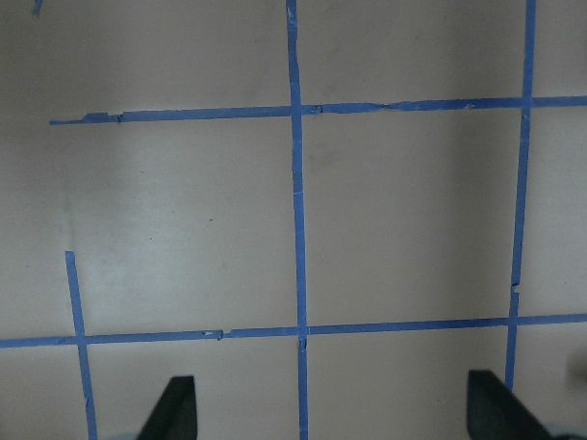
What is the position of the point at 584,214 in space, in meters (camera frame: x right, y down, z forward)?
(0.316, -0.006, 0.482)

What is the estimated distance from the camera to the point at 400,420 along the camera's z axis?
1.721 ft

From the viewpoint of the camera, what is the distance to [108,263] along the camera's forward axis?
1.587ft

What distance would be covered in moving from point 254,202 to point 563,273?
1.150 ft

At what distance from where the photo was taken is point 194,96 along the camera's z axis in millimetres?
454

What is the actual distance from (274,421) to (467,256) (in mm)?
290

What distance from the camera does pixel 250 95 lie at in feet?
1.490

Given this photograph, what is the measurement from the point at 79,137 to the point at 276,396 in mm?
355

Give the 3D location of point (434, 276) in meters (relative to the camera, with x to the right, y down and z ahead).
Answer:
(0.155, 0.063, 0.493)

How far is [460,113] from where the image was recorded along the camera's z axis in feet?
1.511

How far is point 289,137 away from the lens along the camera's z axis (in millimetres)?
462

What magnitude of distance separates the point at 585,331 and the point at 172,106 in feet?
1.705

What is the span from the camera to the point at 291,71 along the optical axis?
451mm

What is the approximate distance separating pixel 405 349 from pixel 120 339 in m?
0.321

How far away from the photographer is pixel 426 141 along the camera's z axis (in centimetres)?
46.5

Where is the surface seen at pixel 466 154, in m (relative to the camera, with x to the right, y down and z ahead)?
(0.181, -0.069, 0.468)

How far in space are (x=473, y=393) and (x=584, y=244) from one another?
43.8 cm

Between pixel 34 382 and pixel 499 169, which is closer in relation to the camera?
pixel 499 169

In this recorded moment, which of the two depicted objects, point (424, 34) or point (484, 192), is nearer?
point (424, 34)

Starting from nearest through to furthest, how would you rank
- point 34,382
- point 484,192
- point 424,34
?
point 424,34 < point 484,192 < point 34,382

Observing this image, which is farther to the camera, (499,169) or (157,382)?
(157,382)

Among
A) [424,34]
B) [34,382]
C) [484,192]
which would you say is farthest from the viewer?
[34,382]

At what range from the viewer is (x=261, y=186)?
471mm
